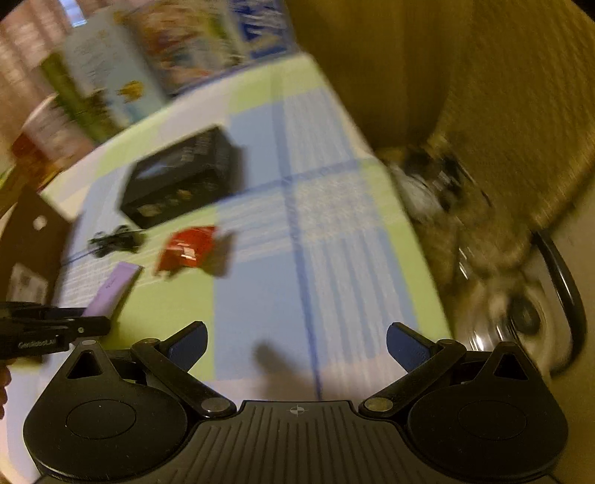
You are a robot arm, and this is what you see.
1. For the point at x=484, y=228 and the colourful boxes at x=148, y=56, which is farther from the camera?
The point at x=484, y=228.
2. If you stretched a string from the colourful boxes at x=148, y=56 straight to the point at x=293, y=124, how long would it be? Report lengths in cm.
38.0 cm.
3. depth of the point at x=453, y=433
Report lengths in cm.
4.3 cm.
4. Range to the point at x=279, y=71? Report lengths in cm.
40.8 cm.
5. Is the point at x=311, y=352 at a shallower depth than the point at x=293, y=124? Return a boolean.
True
